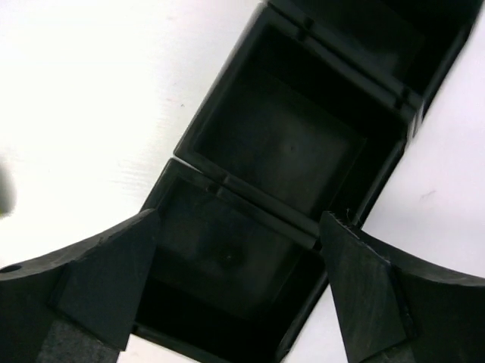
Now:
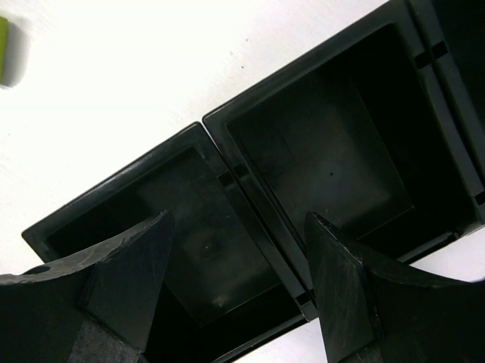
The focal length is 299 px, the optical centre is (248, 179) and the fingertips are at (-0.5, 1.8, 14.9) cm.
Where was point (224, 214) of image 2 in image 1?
[228, 223]
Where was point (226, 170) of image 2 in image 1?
[210, 182]
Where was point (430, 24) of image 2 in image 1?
[292, 10]
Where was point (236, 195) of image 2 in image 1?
[227, 196]
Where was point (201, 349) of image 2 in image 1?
[269, 339]
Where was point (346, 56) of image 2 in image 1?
[251, 57]
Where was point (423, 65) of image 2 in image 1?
[304, 38]
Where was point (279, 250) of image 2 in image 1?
[287, 223]
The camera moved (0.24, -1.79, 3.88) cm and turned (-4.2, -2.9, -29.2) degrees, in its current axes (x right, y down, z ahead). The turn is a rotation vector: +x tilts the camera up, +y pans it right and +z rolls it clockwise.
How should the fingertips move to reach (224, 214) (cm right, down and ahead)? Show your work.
In image 1: (228, 223)
Lens distortion: small
With the camera's turn undone = (228, 223) rotated by (4.2, 2.9, 29.2) degrees = (229, 190)
Disparity in y = 190 - 214 = -24 px
Pixels from centre = 190 - 179 = 11 px
Depth = (focal length * move down - pixels from centre * move ahead) / disparity = (299 * (-1.79) - 11 * 3.88) / (-24) = (-535.21 - 42.68) / (-24) = -577.89 / (-24) = 24.1 cm
Right of the camera = (x - centre x) * depth / focal length = (224 - 248) * 24.1 / 299 = -1.9 cm
Down from the camera = (y - centre y) * depth / focal length = (214 - 179) * 24.1 / 299 = 2.8 cm
From the fingertips = (right, down, depth) - fingertips = (-1.9, 2.8, 24.1) - (-0.5, 1.8, 14.9) = (-1.4, 1.0, 9.2) cm
Between the fingers? no
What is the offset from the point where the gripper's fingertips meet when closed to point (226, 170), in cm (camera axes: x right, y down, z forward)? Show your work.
In image 1: (210, 182)
Lens distortion: small
With the camera's turn undone = (210, 182) rotated by (4.2, 2.9, 29.2) degrees = (233, 146)
Disparity in y = 146 - 170 = -24 px
Pixels from centre = 146 - 179 = -33 px
Depth = (focal length * move down - pixels from centre * move ahead) / disparity = (299 * (-1.79) - (-33) * 3.88) / (-24) = (-535.21 - (-128.04)) / (-24) = -407.17 / (-24) = 17.0 cm
Right of the camera = (x - centre x) * depth / focal length = (226 - 248) * 17.0 / 299 = -1.3 cm
Down from the camera = (y - centre y) * depth / focal length = (170 - 179) * 17.0 / 299 = -0.5 cm
From the fingertips = (right, down, depth) - fingertips = (-1.3, -0.5, 17.0) - (-0.5, 1.8, 14.9) = (-0.8, -2.3, 2.1) cm
Between the fingers? no
